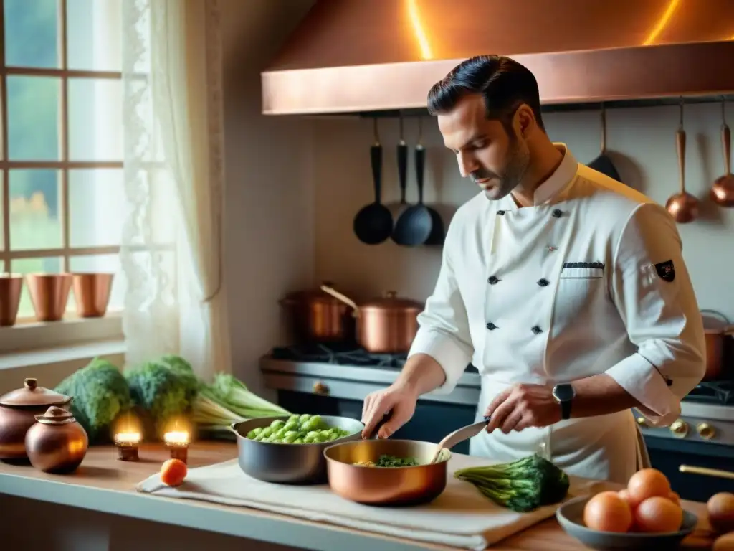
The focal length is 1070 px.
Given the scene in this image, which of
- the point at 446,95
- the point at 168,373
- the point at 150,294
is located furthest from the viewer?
the point at 150,294

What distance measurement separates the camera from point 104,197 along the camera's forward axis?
3.62 meters

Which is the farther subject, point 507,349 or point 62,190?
point 62,190

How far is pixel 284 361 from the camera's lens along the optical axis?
380 centimetres

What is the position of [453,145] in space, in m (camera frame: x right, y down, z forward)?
(0.19, -0.28, 2.34)

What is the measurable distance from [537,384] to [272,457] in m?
0.57

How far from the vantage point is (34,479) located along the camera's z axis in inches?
93.0

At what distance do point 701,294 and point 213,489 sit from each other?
2032 millimetres

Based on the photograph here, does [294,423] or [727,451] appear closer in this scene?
[294,423]

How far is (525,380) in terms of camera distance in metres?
2.53

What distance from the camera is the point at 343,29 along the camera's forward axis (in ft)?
11.9

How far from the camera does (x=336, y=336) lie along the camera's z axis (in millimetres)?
3957

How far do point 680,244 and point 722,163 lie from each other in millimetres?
1258

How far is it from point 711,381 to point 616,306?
1018mm

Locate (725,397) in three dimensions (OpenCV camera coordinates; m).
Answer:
(1.02, 0.35, 3.05)

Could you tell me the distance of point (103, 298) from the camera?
3529mm

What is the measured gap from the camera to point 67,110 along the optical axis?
11.5 feet

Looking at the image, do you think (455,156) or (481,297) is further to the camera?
(455,156)

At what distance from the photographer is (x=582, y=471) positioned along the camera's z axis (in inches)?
98.1

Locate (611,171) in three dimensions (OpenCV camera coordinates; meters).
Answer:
(0.82, -0.35, 3.62)

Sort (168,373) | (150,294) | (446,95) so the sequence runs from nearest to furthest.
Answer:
(446,95)
(168,373)
(150,294)

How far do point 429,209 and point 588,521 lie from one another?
7.46 feet

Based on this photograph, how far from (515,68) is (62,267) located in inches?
72.1
